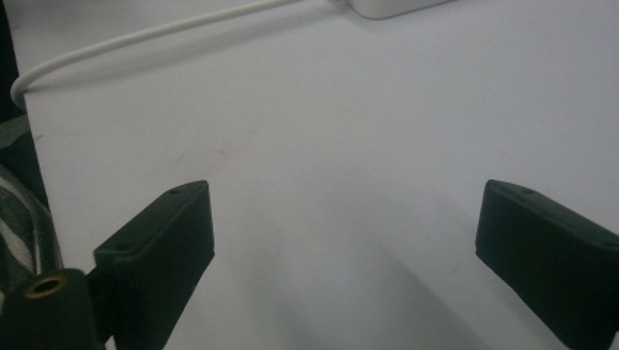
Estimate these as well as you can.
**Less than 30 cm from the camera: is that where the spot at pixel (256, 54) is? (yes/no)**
Yes

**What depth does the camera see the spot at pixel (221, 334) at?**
Approximately 11.5 cm.

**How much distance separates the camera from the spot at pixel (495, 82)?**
About 18.5 cm.

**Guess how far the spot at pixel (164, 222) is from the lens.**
Around 6.8 cm.

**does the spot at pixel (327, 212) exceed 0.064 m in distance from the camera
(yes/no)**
Yes

